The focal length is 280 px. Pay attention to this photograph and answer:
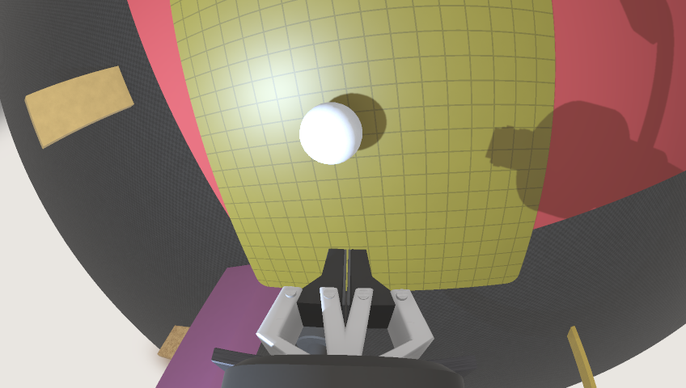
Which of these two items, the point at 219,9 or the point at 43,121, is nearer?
the point at 219,9

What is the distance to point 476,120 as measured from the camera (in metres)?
0.241

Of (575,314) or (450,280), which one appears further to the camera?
(575,314)

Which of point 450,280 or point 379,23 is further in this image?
point 450,280

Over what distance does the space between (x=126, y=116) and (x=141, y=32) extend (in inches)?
60.80

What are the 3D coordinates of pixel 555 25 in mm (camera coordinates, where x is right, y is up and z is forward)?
(207, 164, 176)

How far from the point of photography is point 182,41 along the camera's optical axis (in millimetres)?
242

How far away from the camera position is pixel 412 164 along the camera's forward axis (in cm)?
27.7

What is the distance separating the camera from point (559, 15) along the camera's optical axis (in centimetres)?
16.9

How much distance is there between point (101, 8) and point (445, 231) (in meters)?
2.091

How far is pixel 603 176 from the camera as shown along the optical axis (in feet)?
0.775

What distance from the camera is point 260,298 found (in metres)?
1.451

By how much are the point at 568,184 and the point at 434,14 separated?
246 millimetres

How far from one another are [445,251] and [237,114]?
0.972 ft

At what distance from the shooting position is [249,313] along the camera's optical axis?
4.349 feet

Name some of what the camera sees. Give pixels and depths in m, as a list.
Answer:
- ball (331,132): 0.217 m

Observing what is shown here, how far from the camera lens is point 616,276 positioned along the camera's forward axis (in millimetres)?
1302

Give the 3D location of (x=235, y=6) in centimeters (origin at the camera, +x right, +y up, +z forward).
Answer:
(-10.8, 18.9, 21.8)
